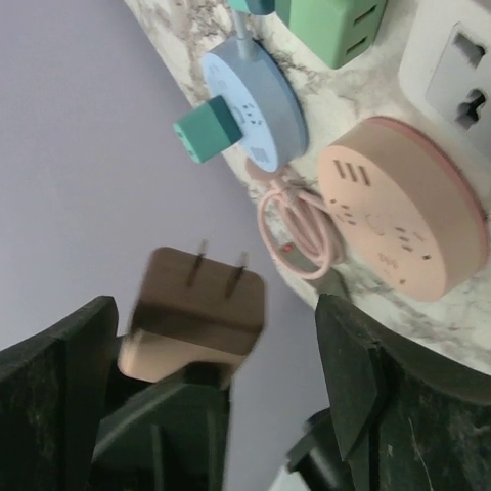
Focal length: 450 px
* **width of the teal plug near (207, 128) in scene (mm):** 48
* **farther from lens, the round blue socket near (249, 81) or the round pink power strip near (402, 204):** round blue socket
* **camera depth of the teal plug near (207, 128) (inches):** 14.6
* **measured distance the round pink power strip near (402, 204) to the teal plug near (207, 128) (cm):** 20.5
